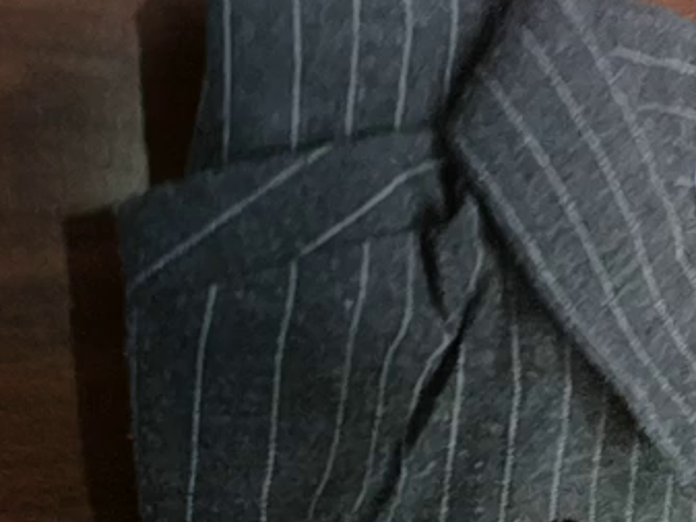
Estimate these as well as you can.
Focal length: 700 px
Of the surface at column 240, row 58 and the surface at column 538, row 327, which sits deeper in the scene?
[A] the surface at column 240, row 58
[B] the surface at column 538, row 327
B
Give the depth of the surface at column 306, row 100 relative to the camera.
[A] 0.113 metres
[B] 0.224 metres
A
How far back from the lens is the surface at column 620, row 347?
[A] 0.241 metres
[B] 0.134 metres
B
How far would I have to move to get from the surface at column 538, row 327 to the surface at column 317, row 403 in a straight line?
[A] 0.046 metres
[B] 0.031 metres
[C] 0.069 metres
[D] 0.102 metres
A
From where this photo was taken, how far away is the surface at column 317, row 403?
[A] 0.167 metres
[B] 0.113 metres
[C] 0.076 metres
B
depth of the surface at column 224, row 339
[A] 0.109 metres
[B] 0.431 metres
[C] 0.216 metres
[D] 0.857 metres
A
